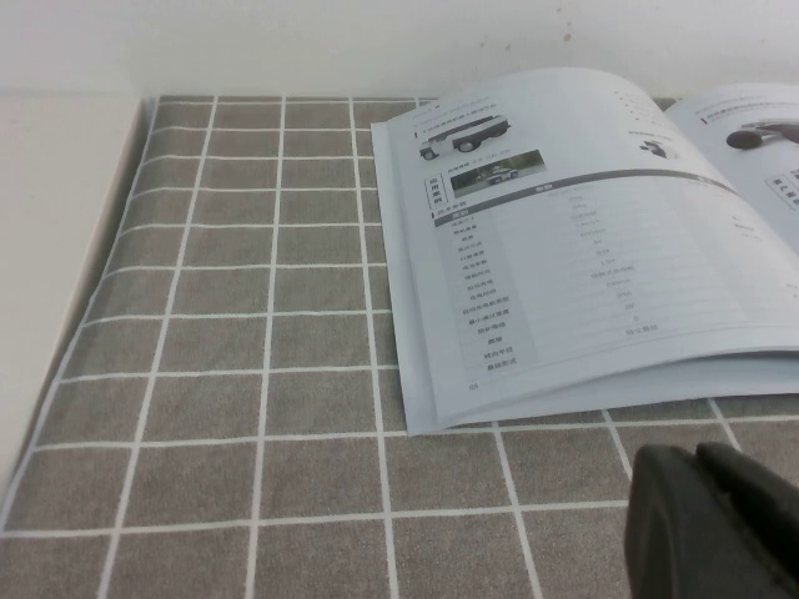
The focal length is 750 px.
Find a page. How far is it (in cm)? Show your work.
Position in the image: (583, 250)
Endpoints: (410, 263), (737, 195)
Apparent size = √((737 - 410)² + (263 - 195)²) = 334 px
Actual size ≈ 18.4 cm
Depth = focal length × actual size / apparent size = 750 × 18.4 / 334 = 41.3 cm
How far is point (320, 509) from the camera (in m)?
0.292
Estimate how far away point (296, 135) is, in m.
0.525
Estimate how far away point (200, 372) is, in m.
0.347
